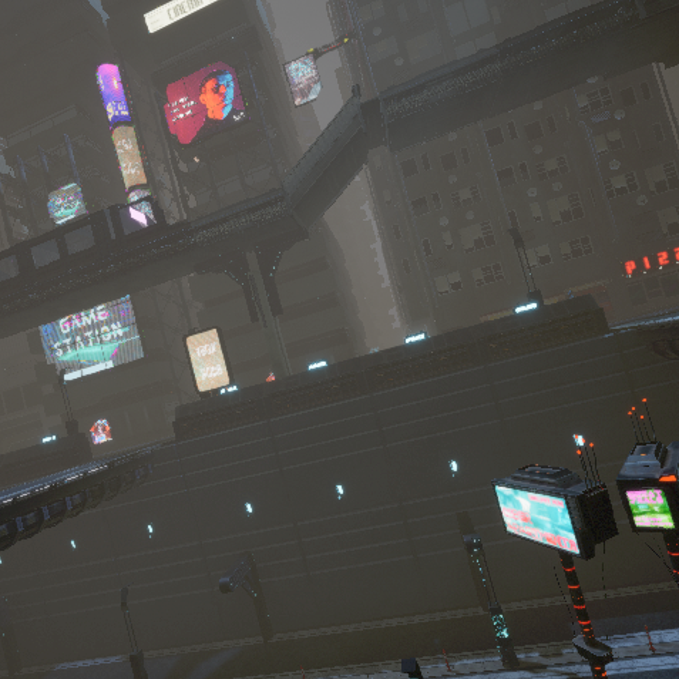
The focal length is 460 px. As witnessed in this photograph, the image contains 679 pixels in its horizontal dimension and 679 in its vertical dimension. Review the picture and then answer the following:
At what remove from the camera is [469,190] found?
1408 inches

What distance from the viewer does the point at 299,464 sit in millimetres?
25020

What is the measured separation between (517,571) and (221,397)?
18441mm

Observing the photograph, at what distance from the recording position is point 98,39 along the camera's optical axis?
4329 cm

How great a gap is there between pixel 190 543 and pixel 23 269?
20.9 meters

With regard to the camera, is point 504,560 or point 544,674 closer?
point 544,674

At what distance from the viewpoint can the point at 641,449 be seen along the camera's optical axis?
39.8 feet

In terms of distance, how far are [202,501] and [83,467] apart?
6978mm

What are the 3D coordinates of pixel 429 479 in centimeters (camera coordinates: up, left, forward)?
(-745, -462, 2420)

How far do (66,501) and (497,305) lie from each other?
30.2 meters

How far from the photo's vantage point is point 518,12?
35.8 meters

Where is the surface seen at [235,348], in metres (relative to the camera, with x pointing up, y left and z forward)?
(-0.81, 8.73, 36.97)

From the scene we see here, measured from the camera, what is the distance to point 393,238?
39265mm

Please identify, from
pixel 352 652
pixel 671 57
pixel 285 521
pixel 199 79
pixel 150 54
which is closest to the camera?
pixel 352 652

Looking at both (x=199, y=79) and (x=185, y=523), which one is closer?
(x=185, y=523)

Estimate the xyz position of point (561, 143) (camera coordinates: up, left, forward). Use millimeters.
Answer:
(13710, -15433, 34962)

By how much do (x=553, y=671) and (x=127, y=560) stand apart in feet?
75.3

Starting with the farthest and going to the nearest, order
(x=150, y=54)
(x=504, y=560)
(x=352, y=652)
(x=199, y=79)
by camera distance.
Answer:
(x=150, y=54), (x=199, y=79), (x=504, y=560), (x=352, y=652)

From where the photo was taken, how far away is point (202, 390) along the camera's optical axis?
1132 inches

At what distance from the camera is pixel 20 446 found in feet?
146

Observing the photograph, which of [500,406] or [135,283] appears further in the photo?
[135,283]

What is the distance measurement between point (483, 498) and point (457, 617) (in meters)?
6.09

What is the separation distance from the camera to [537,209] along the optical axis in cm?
3359
